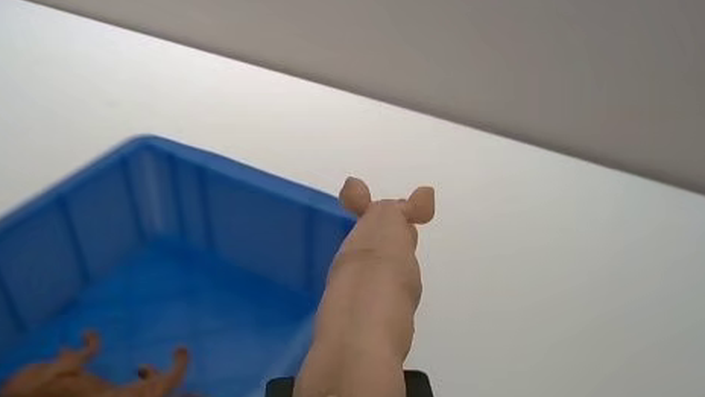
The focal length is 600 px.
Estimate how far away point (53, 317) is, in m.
0.339
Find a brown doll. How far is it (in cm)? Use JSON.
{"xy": [351, 393], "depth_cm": 15.2}
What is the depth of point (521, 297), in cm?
37.1
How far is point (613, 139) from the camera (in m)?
0.482
